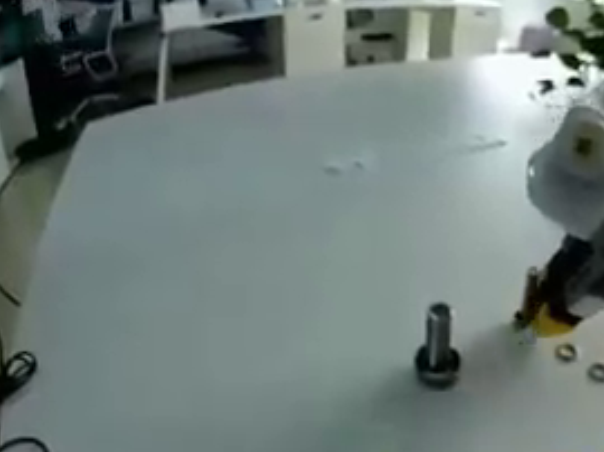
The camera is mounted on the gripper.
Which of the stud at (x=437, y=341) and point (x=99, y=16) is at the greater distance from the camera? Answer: Point (x=99, y=16)
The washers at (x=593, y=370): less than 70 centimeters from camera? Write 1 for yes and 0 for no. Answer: 1
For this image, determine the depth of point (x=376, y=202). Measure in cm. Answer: 57.8 centimeters
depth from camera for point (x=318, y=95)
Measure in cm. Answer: 100.2 centimeters
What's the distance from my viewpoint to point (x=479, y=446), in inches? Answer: 11.0 inches
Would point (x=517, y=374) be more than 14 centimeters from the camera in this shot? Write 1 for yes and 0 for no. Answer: 1
